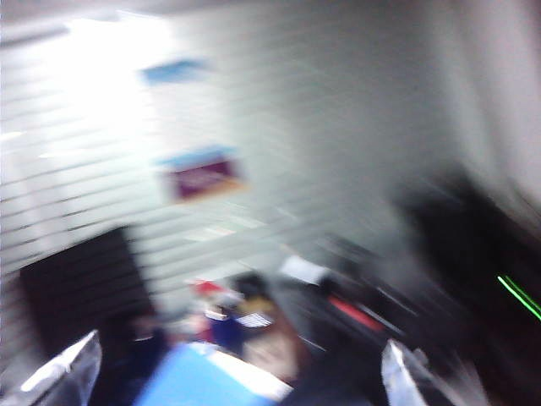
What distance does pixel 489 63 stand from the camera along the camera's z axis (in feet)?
4.539

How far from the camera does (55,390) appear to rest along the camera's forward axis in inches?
3.05

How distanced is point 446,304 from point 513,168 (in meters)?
1.365

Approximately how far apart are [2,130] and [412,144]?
155.7 centimetres

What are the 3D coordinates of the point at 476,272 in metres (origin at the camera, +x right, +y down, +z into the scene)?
(0.141, 0.049, 0.273)

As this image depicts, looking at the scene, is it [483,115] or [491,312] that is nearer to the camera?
[491,312]

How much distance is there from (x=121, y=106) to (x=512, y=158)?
1475 millimetres

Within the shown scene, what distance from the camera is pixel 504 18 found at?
1279 millimetres

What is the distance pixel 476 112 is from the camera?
1434 mm

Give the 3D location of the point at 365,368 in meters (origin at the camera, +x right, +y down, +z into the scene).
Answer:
(0.055, 0.102, 0.240)

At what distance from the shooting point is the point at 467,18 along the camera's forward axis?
1.413m

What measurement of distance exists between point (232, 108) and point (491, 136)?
0.987 metres

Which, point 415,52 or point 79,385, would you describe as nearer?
point 79,385

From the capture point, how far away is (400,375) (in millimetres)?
87

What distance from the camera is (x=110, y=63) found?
58.25 inches

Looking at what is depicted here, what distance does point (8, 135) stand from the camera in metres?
1.457

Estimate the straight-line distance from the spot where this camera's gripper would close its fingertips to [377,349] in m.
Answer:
0.178

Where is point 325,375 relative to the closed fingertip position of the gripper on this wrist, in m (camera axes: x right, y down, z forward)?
(0.040, 0.073, 0.153)

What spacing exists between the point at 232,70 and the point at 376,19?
1.872 ft

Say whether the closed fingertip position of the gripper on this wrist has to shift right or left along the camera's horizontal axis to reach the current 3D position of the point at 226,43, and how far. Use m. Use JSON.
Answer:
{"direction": "left", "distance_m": 0.188}

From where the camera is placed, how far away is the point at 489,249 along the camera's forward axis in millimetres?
268

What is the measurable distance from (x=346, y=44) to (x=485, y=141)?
63.1 centimetres

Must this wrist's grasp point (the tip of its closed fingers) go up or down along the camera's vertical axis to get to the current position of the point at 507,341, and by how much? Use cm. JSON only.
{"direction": "down", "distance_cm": 5.6}

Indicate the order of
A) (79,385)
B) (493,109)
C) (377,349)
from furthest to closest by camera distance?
(493,109)
(377,349)
(79,385)

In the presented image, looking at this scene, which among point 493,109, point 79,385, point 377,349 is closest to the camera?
point 79,385

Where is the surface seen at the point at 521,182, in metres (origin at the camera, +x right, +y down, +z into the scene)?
(0.872, -0.077, 1.377)

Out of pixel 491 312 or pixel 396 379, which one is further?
pixel 491 312
